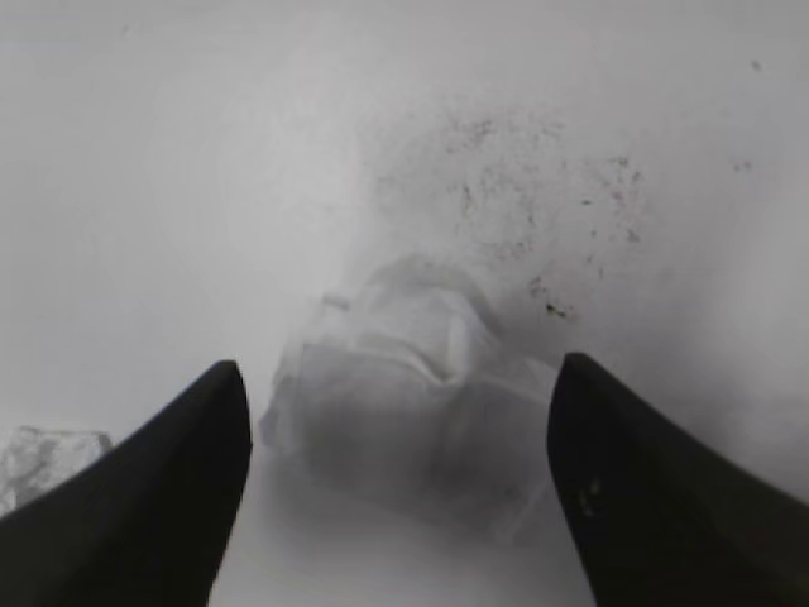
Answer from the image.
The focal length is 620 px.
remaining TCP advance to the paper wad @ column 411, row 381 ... 12 millimetres.
